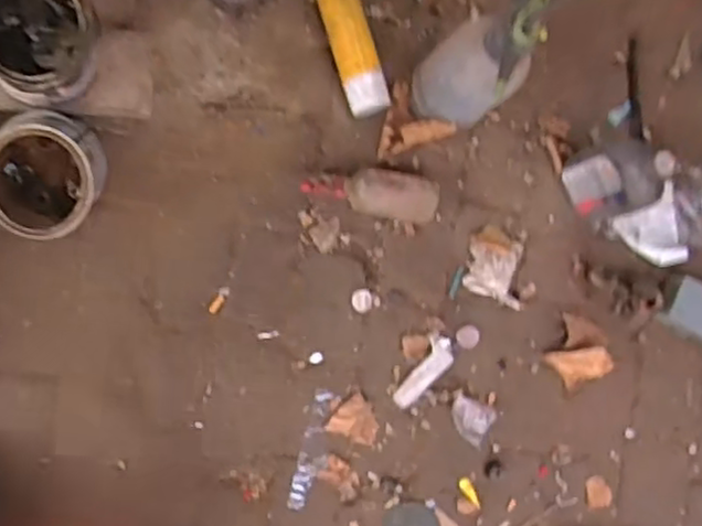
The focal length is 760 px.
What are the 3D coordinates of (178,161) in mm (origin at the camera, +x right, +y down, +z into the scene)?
(-277, -157, 1189)

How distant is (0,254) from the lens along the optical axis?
3.669 ft

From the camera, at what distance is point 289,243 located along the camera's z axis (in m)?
1.225

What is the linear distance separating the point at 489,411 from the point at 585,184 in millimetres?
388

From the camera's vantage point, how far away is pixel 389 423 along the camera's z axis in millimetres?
1241

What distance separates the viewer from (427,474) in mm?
1254

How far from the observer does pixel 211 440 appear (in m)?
1.180

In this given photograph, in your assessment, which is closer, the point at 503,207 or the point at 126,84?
the point at 126,84

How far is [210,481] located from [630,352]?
71.5 centimetres

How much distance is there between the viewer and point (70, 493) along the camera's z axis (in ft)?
3.657

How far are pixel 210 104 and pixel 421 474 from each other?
686mm

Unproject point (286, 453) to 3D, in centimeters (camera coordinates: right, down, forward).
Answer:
(-10.8, 31.0, 120.6)

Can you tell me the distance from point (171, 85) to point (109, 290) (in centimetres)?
33.3

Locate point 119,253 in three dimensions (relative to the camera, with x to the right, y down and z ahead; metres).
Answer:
(-0.366, -0.014, 1.161)

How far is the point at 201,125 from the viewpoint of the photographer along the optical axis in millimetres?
1196

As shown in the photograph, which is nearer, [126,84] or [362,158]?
[126,84]

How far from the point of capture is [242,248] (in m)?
1.213

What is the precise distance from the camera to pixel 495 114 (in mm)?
1280

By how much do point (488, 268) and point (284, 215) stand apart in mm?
342

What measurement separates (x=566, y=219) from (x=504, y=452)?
394mm
